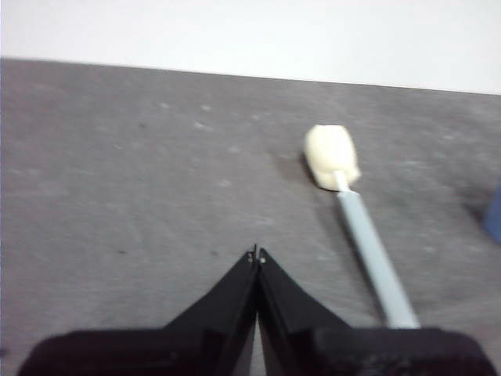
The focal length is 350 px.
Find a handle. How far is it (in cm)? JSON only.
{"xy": [401, 316], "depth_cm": 25.5}
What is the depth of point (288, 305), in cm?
8.9
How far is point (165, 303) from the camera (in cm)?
24.6
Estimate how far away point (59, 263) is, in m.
0.263
